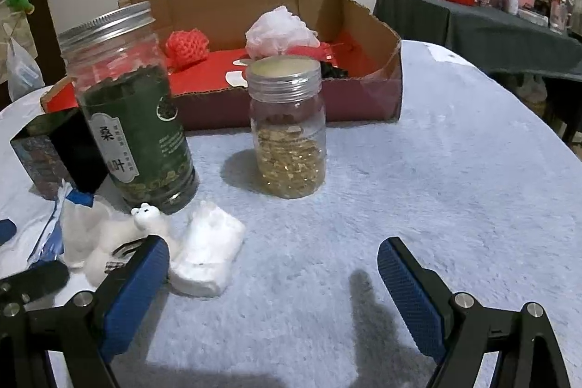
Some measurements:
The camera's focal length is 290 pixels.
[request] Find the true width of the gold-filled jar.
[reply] 4.1 cm
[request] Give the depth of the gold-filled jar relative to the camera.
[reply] 14.3 cm
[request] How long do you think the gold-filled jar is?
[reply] 8.4 cm
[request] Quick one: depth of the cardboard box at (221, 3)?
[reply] 39.6 cm
